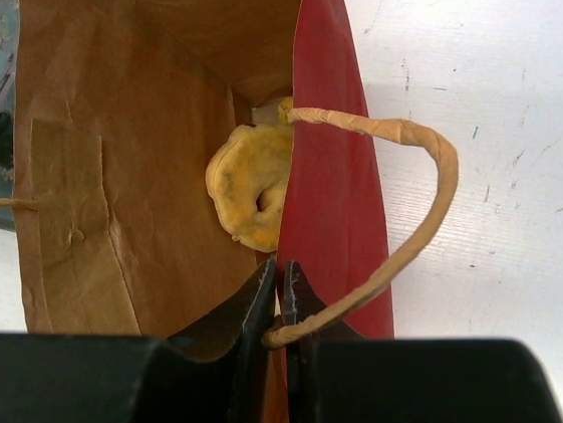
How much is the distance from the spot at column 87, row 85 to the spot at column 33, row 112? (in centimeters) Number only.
3.7
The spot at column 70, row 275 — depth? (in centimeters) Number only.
18.8
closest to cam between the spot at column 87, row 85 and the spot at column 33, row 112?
spot at column 33, row 112
